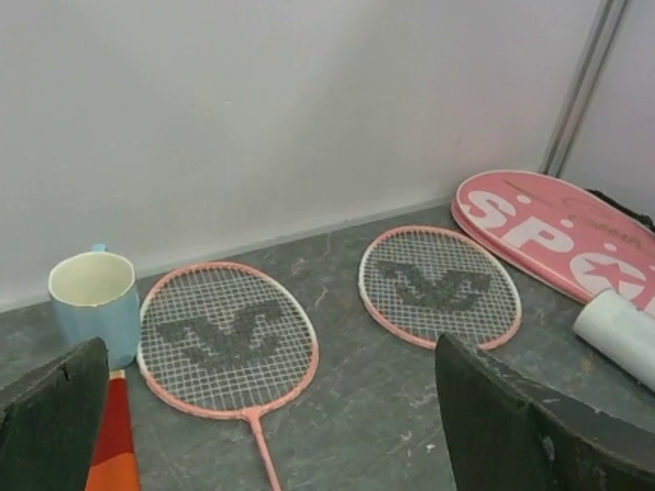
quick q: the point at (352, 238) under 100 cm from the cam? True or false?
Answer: true
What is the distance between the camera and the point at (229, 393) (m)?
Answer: The camera is 0.59 m from the point at (229, 393).
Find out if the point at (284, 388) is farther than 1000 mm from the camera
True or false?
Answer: false
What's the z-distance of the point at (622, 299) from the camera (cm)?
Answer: Roughly 69 cm from the viewpoint.
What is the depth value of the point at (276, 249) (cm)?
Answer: Estimated at 80 cm.
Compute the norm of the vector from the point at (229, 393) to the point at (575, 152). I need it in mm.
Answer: It comes to 739 mm.
